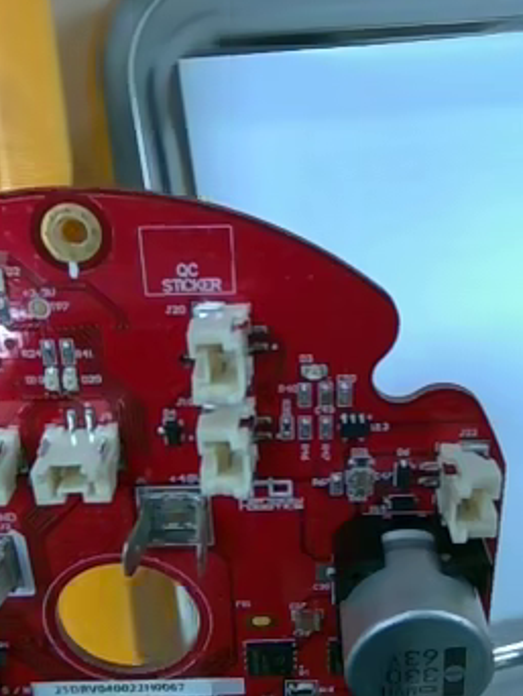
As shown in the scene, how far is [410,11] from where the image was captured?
0.25 metres

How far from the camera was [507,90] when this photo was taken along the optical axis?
264 mm

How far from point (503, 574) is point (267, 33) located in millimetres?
197

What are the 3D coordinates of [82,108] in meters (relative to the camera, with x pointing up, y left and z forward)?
(0.073, 0.054, 0.249)

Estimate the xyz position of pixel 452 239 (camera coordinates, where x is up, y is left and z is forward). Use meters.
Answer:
(0.036, -0.064, 0.265)

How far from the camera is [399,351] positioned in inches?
10.41

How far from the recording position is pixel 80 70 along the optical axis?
24.9cm

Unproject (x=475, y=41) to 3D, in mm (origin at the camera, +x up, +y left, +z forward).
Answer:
(101, -70, 262)

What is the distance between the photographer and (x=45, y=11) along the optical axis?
0.616ft

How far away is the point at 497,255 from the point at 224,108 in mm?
102

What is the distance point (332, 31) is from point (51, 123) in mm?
107

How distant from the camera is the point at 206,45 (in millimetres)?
247

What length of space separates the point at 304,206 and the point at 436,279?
50 mm

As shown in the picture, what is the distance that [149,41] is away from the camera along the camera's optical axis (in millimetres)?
228

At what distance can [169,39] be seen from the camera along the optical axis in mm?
237

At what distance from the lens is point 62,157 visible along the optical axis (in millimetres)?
190

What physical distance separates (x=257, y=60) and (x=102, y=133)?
0.183ft
